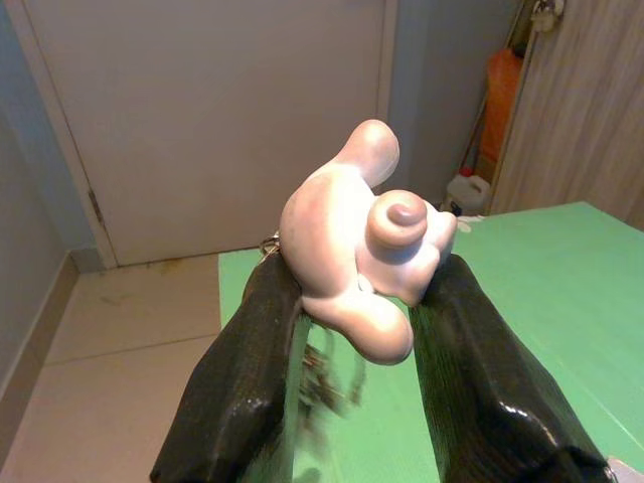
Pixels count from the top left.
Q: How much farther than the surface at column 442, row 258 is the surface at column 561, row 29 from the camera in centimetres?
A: ~76.9cm
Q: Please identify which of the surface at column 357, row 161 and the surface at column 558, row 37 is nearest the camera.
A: the surface at column 357, row 161
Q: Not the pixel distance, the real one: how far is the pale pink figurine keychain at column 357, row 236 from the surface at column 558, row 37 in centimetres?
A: ~102.0cm
